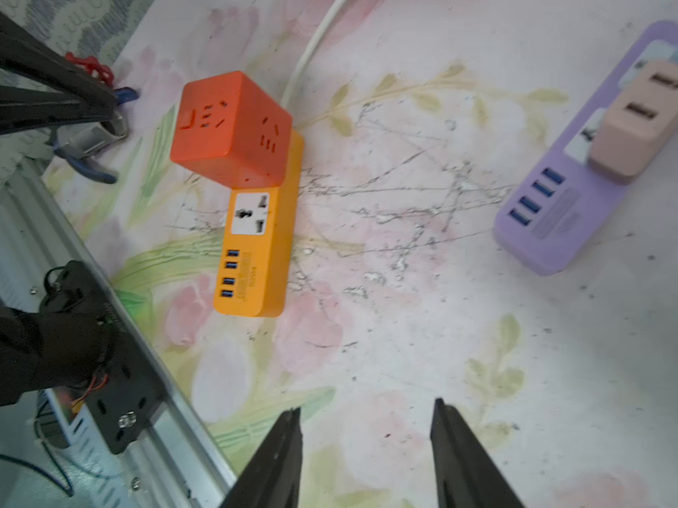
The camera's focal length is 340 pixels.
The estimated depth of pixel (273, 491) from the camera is 0.074 meters.
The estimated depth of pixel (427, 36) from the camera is 0.285 meters.
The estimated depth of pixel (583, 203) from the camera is 0.191 meters.
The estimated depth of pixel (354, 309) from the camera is 0.272 meters.
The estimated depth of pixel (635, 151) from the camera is 0.151 meters.
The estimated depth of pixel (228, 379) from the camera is 0.308 meters.
